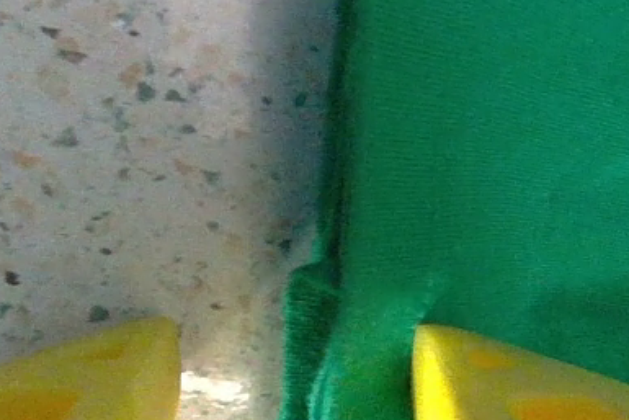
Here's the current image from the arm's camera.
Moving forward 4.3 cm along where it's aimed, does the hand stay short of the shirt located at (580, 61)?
no
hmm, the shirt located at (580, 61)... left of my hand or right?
right
